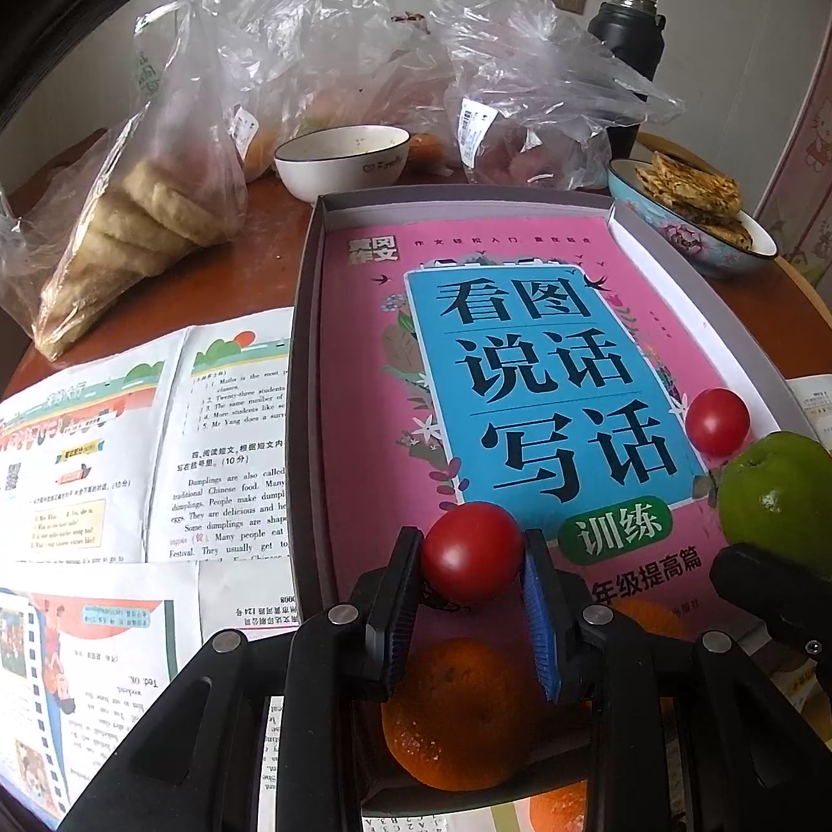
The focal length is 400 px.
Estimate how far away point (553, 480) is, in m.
0.151
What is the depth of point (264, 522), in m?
0.137
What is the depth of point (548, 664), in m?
0.074
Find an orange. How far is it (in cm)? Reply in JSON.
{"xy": [459, 717], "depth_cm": 7.2}
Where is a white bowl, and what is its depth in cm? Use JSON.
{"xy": [356, 157], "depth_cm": 21.9}
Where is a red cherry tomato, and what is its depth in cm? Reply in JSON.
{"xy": [474, 547], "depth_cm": 10.4}
